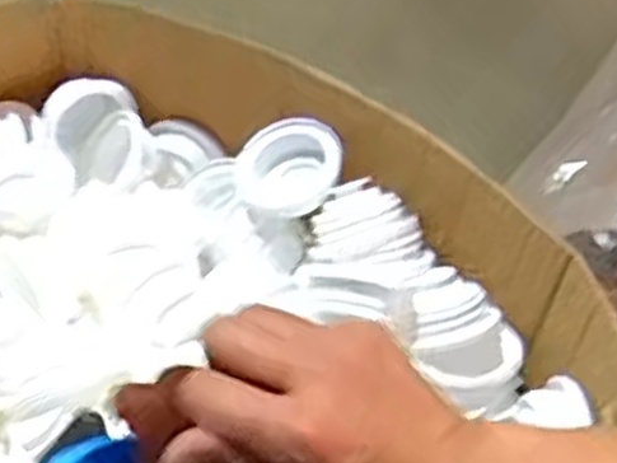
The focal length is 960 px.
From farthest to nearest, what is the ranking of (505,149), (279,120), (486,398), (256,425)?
(505,149) > (279,120) > (486,398) > (256,425)

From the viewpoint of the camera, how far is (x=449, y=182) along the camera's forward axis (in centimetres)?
60.9

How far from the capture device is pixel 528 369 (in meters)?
0.61

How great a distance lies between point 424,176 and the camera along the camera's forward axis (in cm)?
62.5

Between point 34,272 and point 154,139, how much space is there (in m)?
0.15

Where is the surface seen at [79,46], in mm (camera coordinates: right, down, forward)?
(-168, -136, 700)

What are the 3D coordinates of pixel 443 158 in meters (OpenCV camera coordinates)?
(0.084, -0.046, 0.604)

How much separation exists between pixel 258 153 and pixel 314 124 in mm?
49

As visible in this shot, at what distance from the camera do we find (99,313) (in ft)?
2.04

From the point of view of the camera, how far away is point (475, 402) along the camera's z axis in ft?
1.92

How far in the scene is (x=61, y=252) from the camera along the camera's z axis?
632 mm

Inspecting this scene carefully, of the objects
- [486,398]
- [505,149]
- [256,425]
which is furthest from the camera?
[505,149]

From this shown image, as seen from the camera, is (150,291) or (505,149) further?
(505,149)

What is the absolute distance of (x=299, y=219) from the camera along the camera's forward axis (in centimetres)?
67.0

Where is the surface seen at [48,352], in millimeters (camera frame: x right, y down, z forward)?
(-151, 71, 551)

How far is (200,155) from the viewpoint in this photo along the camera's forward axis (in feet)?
2.38

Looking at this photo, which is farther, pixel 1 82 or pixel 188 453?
pixel 1 82

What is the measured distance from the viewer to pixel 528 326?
1.995 feet

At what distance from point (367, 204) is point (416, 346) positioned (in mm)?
101

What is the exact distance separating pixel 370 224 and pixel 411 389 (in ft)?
0.90

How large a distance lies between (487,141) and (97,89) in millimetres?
746

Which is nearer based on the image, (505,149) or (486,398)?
(486,398)

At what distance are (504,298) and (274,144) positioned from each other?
7.45 inches
